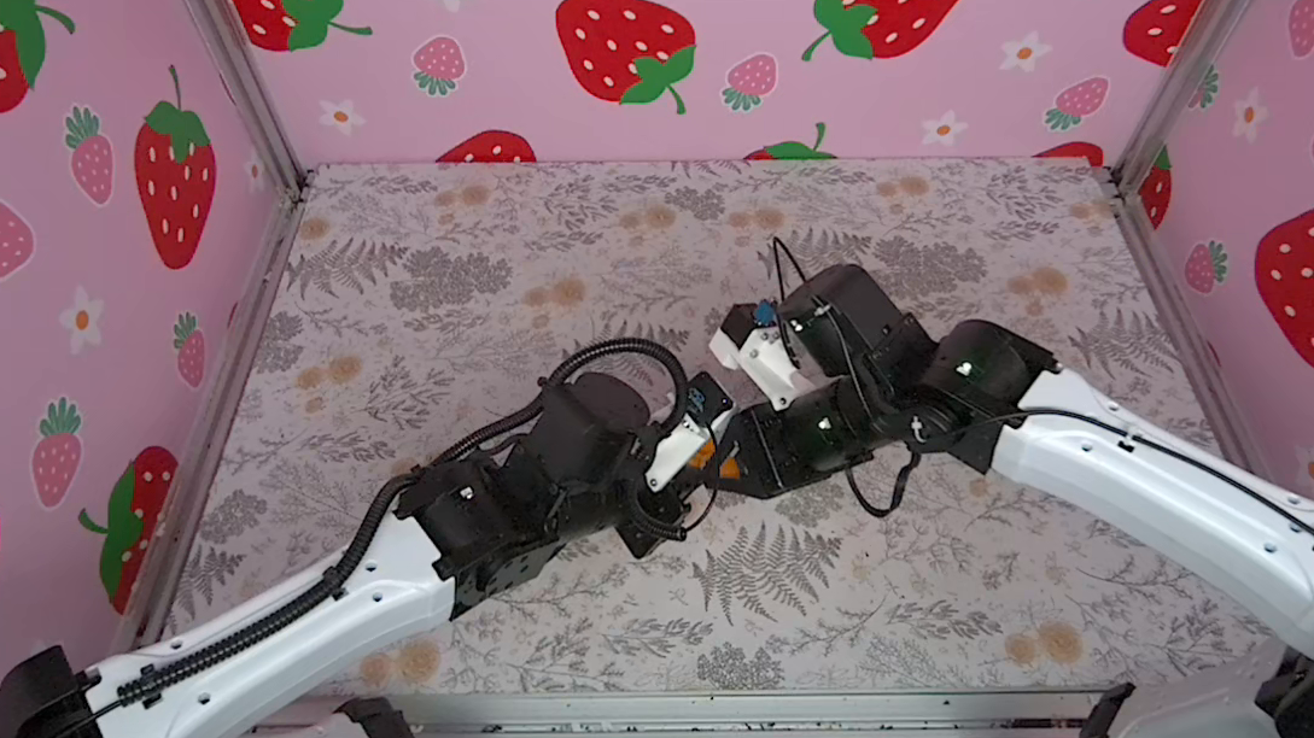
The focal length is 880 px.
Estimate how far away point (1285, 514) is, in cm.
44.7
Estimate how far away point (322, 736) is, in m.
0.624
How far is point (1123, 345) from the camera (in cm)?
105.9
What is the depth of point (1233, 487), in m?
0.462
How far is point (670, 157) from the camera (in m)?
1.250
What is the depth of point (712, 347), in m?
0.720
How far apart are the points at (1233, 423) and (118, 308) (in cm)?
123.3
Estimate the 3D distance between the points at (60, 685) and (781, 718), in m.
0.610
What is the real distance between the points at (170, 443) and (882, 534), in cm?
79.2
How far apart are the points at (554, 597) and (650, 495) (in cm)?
27.6
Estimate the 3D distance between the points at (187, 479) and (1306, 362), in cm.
122.9
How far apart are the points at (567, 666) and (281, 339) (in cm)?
52.7
